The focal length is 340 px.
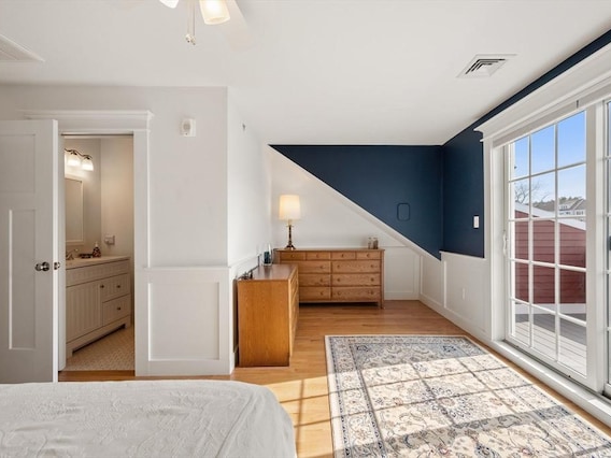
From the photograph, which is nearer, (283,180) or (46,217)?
(46,217)

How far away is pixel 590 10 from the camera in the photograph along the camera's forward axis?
65.6 inches

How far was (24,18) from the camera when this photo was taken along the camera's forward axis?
1.85m

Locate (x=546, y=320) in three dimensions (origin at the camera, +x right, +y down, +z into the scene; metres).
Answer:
(1.91, 0.73, 2.61)

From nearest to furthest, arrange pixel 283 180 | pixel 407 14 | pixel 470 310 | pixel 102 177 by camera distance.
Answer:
1. pixel 407 14
2. pixel 470 310
3. pixel 102 177
4. pixel 283 180

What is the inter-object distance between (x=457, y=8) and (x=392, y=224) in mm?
3206

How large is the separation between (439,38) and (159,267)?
2511 millimetres

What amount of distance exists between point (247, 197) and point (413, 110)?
1.84m

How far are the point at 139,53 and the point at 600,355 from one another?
3.50 metres

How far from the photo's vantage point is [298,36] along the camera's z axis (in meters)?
1.95

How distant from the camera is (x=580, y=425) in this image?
1897 millimetres

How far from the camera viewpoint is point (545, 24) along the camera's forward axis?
179 centimetres

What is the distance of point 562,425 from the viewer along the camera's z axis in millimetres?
1905

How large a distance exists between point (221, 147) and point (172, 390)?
2001mm

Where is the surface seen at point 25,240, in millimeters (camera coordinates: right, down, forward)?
(-2017, 81, 2507)

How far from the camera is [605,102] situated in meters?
2.04

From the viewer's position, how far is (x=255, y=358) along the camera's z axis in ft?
9.41

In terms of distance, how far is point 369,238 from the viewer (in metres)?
5.20

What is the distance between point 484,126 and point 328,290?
2827 mm

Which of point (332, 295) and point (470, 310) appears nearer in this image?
point (470, 310)

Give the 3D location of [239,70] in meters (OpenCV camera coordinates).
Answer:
(-0.46, -1.12, 2.41)

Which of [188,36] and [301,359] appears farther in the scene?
[301,359]

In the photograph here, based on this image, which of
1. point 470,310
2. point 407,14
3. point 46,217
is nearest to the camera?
point 407,14
